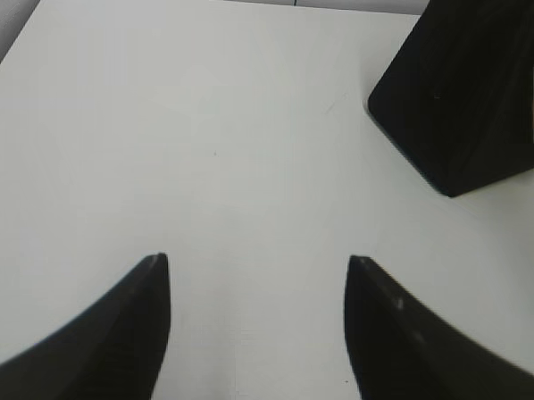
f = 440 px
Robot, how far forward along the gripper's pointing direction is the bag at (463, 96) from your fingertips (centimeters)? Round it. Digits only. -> 31
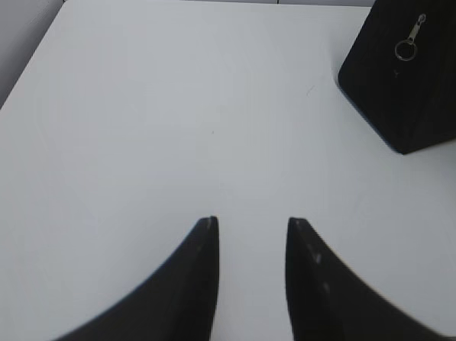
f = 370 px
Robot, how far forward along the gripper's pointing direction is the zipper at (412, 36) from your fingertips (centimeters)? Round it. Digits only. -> 34
